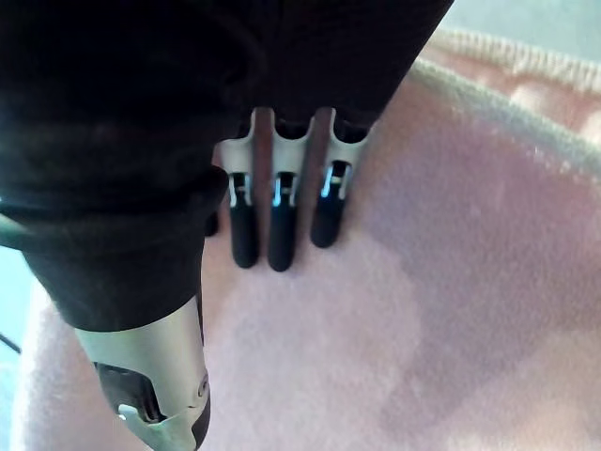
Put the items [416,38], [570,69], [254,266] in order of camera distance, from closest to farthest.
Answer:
[416,38] < [570,69] < [254,266]

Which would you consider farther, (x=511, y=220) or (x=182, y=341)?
(x=511, y=220)

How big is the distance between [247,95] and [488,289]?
0.412 feet

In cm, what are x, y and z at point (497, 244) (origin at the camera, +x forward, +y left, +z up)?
(12.1, -8.7, -0.4)

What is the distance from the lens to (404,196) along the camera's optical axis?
0.425 ft

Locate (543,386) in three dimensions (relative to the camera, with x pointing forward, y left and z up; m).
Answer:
(0.121, -0.109, -0.066)

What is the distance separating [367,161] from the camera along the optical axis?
13.2 cm

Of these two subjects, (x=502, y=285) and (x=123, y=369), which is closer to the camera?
(x=123, y=369)

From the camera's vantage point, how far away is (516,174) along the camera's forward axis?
115 millimetres

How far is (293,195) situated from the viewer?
0.452 feet

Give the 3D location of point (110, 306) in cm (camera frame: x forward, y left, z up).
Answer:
(6.1, 3.9, -1.5)

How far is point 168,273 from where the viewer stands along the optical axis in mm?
62

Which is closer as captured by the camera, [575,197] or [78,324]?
[78,324]

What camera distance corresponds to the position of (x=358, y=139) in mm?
113

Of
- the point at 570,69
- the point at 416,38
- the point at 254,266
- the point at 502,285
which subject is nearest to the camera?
the point at 416,38

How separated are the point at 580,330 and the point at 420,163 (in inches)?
3.75

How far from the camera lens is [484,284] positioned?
124mm

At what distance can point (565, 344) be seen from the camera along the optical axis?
117 mm

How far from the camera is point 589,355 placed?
0.376 ft

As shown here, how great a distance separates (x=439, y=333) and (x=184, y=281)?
0.396 ft

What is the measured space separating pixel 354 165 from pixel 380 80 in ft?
0.192

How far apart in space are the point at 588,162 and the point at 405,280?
0.082 meters

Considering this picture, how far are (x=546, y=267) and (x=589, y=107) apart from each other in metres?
0.062
